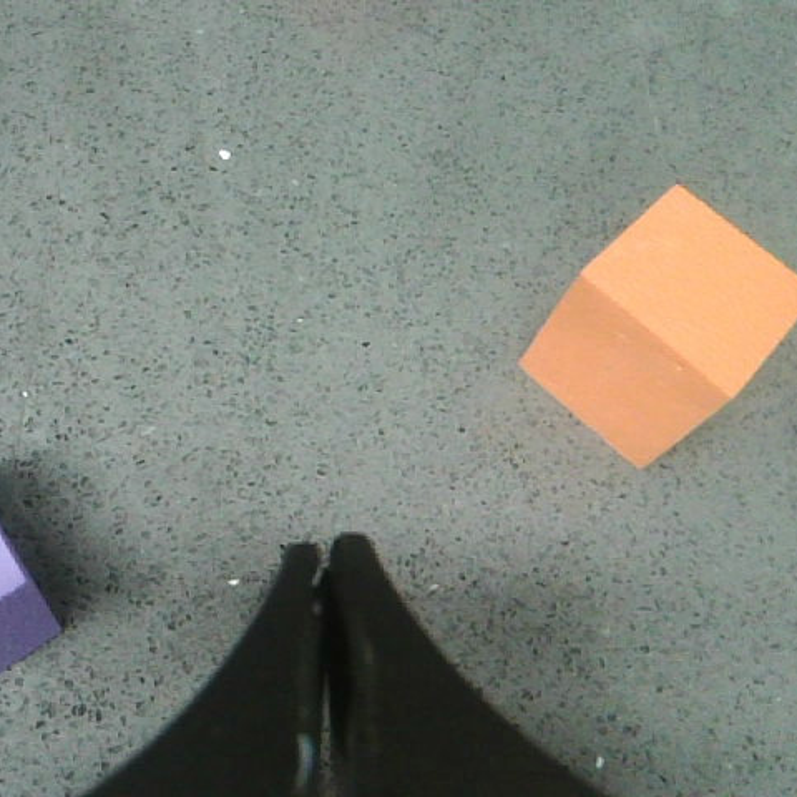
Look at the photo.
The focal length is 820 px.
Query: For a 30 mm opening, is the orange cube narrow enough? Write 1 for yes and 0 for no.
Result: 0
Query: Tell me how far into the scene the orange cube sits, measured from the camera.
Result: Approximately 261 mm
Query: What is the true length of the orange cube, not its size in pixels?
Result: Approximately 83 mm
